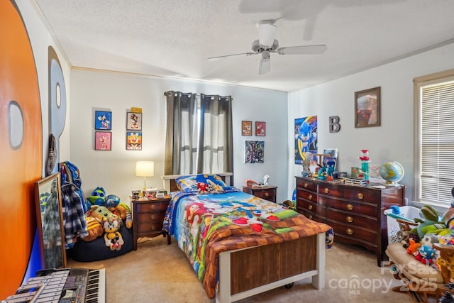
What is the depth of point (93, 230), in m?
2.89
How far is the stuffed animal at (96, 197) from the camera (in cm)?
343.4
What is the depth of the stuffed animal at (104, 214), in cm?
311.9
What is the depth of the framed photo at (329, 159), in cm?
400.8
